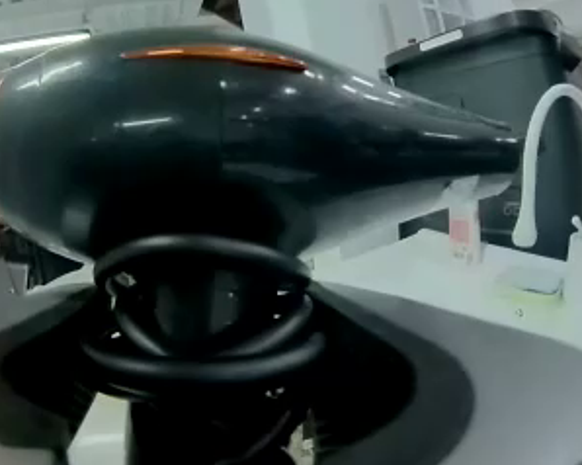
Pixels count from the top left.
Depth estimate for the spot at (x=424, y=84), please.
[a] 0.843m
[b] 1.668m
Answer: a
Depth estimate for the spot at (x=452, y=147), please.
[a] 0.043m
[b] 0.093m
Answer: b
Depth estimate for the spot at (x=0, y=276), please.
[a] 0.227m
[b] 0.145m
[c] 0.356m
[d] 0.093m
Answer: b
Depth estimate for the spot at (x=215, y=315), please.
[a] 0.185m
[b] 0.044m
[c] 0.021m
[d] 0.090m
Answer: d
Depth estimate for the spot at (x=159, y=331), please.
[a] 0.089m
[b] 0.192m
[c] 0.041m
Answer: a
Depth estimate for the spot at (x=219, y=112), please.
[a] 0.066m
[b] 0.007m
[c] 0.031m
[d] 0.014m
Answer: a
